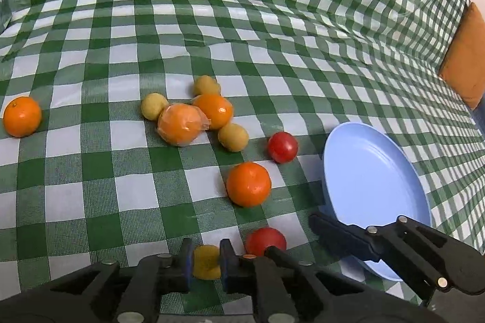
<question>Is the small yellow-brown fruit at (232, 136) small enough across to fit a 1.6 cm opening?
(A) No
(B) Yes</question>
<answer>(A)</answer>
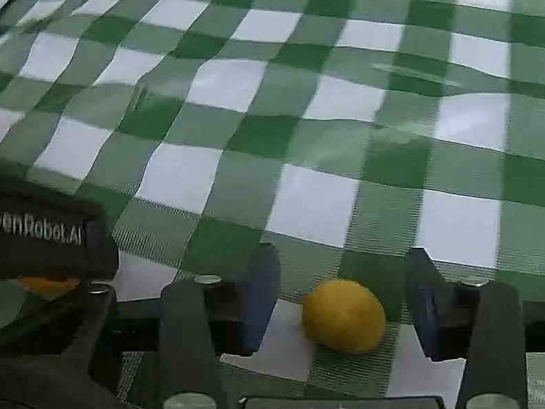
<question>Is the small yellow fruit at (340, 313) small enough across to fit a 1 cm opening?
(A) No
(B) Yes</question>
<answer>(A)</answer>
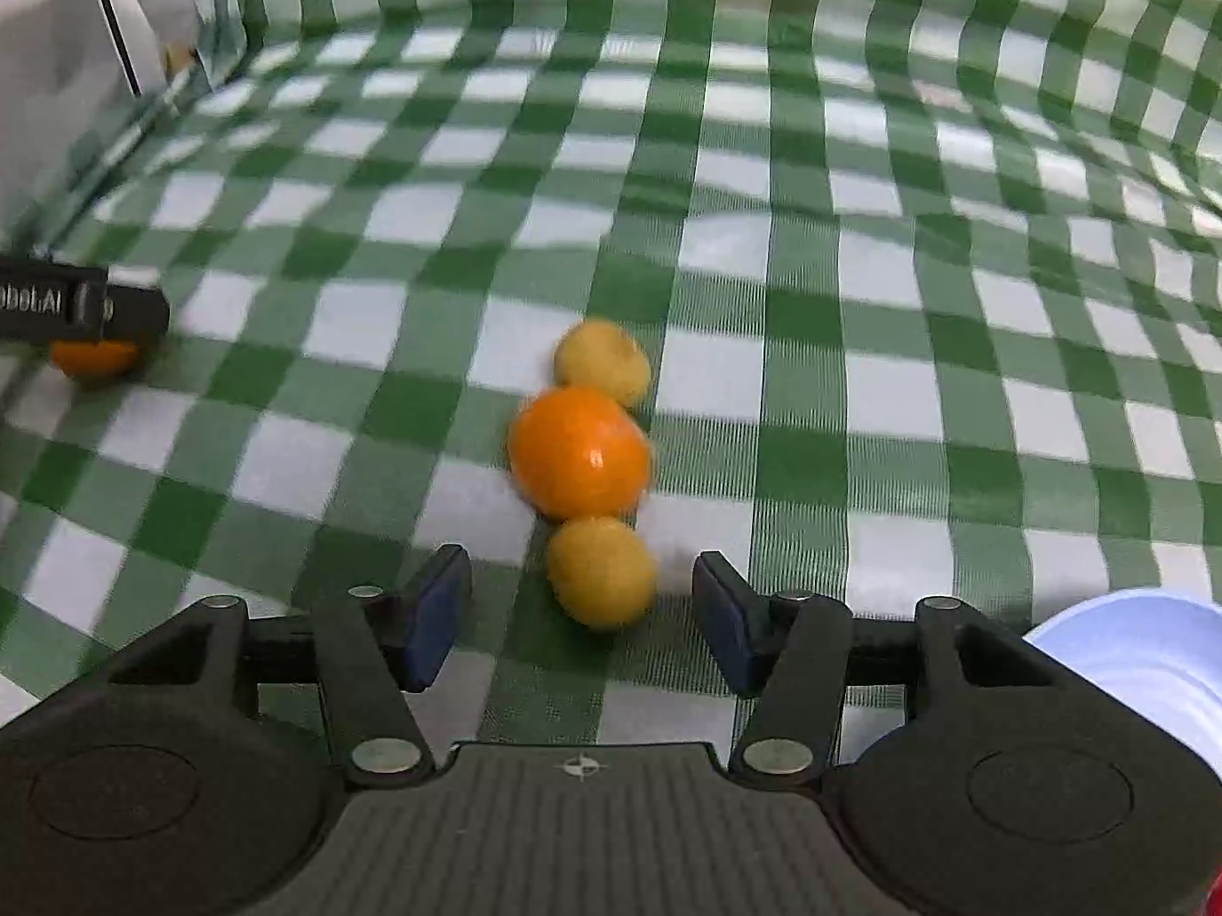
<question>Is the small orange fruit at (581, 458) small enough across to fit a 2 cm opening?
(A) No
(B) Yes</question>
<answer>(A)</answer>
